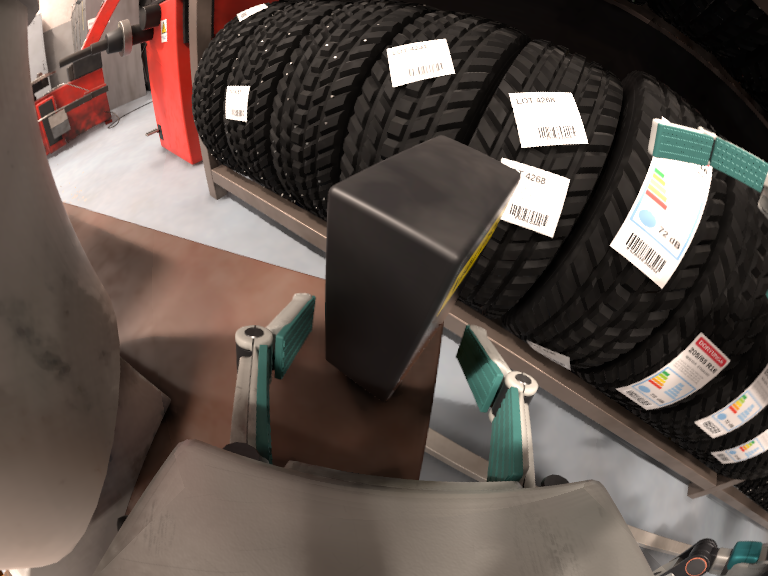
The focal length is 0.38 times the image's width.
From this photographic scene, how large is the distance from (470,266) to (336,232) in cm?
6.4

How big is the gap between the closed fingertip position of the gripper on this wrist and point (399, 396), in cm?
4.4

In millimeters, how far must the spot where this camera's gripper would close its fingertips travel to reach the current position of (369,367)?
23

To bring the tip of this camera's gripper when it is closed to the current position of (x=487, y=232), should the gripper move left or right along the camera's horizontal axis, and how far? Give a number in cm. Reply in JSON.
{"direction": "right", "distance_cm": 3.8}

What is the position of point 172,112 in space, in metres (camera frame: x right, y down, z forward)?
(-0.924, -0.766, 0.893)

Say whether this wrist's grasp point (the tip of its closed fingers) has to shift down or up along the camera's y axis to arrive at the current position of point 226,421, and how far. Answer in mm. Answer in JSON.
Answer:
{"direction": "down", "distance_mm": 53}

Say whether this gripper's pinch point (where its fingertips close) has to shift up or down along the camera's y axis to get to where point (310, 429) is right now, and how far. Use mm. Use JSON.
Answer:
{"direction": "down", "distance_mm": 56}

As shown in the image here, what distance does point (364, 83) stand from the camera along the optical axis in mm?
384

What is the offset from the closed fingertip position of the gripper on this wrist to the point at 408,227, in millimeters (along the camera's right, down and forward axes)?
(4, -47, -85)

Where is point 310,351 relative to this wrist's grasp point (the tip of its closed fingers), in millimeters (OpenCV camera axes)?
(-53, 14, 23)

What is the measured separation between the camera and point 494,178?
11.8cm

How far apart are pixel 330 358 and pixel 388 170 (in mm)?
122

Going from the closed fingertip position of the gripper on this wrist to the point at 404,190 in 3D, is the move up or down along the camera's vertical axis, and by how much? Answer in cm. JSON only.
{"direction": "up", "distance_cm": 6.3}

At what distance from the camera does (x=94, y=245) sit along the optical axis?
0.21 m

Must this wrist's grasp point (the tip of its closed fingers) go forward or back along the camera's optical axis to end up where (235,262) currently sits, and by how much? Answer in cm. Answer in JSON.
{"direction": "forward", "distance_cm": 5.9}

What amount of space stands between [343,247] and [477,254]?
62mm

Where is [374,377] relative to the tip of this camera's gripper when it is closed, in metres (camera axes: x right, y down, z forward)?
(-0.008, 0.020, -0.011)

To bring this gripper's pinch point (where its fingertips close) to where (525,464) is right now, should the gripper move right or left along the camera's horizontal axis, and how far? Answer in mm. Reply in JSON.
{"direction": "right", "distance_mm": 41}

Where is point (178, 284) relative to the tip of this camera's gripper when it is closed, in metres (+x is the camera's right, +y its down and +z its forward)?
(-0.174, -0.032, 0.034)

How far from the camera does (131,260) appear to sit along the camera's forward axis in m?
0.21
